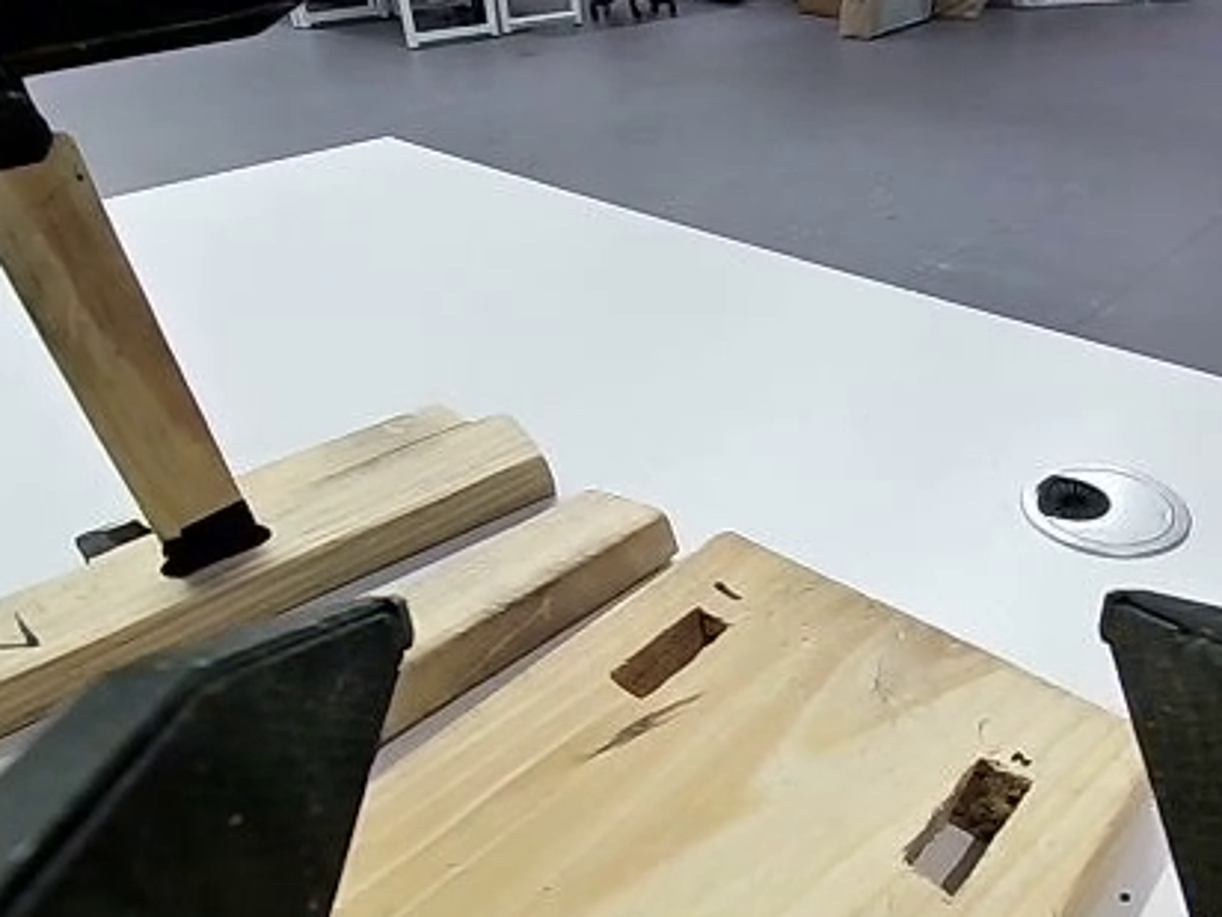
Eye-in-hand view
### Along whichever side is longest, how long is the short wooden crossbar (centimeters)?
11.3 centimeters

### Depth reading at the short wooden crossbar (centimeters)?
23.5 centimeters

